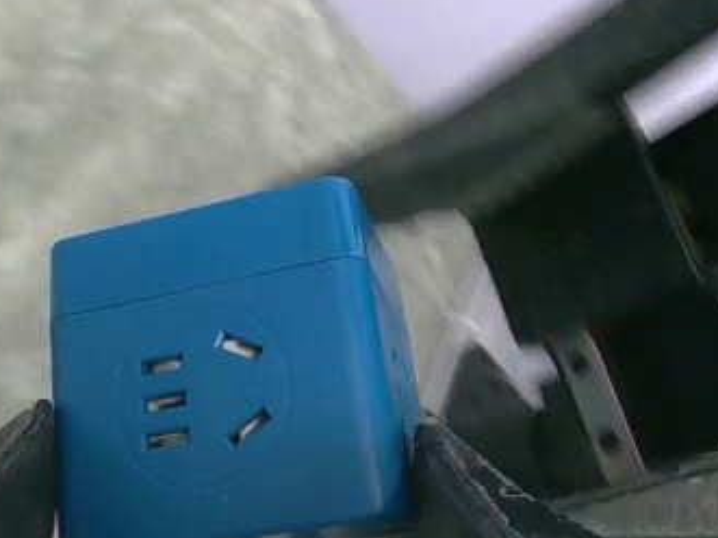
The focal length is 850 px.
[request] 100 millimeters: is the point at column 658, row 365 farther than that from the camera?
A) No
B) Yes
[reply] B
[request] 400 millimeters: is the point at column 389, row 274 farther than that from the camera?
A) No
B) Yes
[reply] A
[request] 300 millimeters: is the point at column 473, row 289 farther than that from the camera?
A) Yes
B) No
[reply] A
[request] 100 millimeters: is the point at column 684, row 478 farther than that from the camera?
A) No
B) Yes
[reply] B
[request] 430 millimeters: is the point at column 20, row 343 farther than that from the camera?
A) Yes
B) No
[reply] B
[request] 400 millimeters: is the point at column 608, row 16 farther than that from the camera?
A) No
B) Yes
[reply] A
